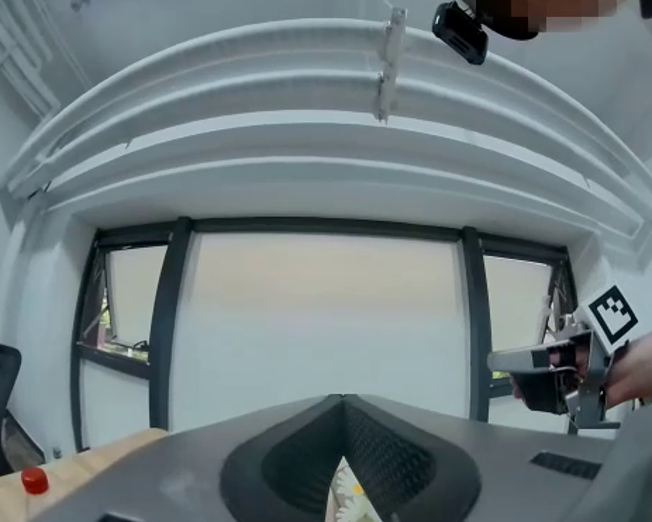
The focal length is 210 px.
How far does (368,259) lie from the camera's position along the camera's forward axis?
1097mm

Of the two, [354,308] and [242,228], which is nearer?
[354,308]

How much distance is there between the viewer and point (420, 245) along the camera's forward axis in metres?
1.12

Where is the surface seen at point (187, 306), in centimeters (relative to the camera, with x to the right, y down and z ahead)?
(-75.0, 22.5, 102.8)

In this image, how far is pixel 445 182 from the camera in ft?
2.85

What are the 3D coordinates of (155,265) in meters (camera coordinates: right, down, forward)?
(-1.064, -0.004, 1.146)

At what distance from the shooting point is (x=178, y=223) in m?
1.13

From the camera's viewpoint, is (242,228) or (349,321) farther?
(242,228)

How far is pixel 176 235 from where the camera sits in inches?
43.59

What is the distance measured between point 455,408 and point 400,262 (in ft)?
2.71

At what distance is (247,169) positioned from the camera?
3.023 ft

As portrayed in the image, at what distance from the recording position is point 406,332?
962 millimetres

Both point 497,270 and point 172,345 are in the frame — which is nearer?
point 172,345

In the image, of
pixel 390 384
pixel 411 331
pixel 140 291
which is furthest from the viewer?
pixel 140 291

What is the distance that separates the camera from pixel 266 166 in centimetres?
92.1

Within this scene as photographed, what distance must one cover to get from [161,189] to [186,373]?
3.127 ft

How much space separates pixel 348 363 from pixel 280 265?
598mm

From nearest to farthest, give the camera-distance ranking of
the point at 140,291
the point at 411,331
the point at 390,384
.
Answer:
the point at 390,384 → the point at 411,331 → the point at 140,291

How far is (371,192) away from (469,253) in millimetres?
644

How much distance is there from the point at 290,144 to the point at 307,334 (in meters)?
0.89

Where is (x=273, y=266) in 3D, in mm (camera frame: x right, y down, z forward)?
(-270, 26, 1093)

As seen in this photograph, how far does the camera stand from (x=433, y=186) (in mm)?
860

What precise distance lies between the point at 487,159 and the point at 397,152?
0.46 metres
